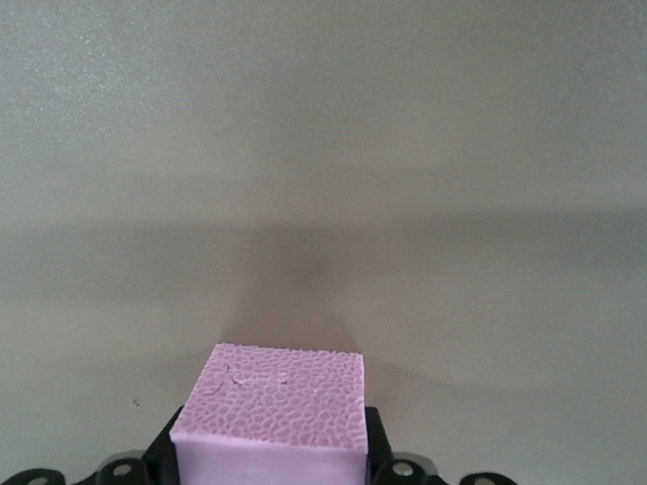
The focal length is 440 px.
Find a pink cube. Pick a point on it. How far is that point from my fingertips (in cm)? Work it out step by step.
Where the fingertips would meet: at (276, 443), depth ~ 16.4 cm
Pink cube: at (275, 437), depth ~ 12.9 cm
Forward = object depth - fingertip depth = 12.9 - 16.4 = -3.5 cm
Right of the fingertips ~ 0.2 cm
Down from the fingertips ~ -1.5 cm
Distance = sqrt(forward**2 + right**2 + down**2) = sqrt((-3.5)**2 + 0.2**2 + (-1.5)**2) = 3.8 cm
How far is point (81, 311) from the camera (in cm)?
18.0
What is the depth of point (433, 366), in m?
0.17
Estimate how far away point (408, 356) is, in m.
0.17
